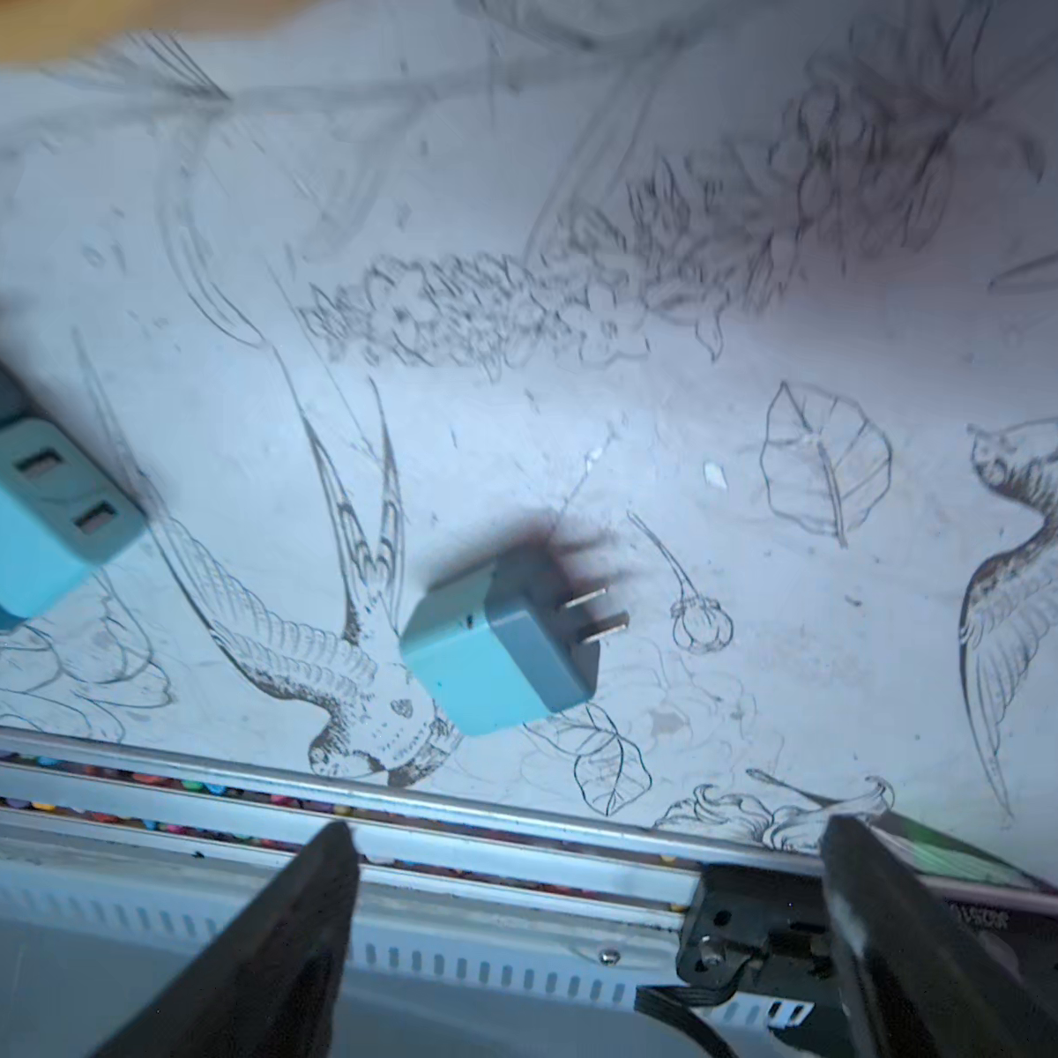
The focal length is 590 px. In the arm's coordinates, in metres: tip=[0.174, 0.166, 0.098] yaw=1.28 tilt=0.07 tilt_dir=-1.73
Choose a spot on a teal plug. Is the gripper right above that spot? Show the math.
Teal plug: pixel (501, 637)
Spot straight below the gripper: (618, 548)
Error right in the picture: about -0.030 m
Error up in the picture: about -0.011 m
Picture right, in the arm's axes = (cos(yaw), sin(yaw)) = (cos(1.28), sin(1.28)) = (0.287, 0.958)
Picture up, in the arm's axes = (-sin(yaw), cos(yaw)) = (-0.958, 0.287)
Move = error right * picture right + error up * picture up = -0.030 * (0.287, 0.958) + (-0.011) * (-0.958, 0.287) = (0.002, -0.032) m
New position = tip + move = (0.174, 0.166) + (0.002, -0.032) = (0.176, 0.134) m
Distance to move = sqrt(0.002^2 + (-0.032)^2) = 0.032 m
Lined up (within 0.02 m)? 0.032 >= 0.02, so no
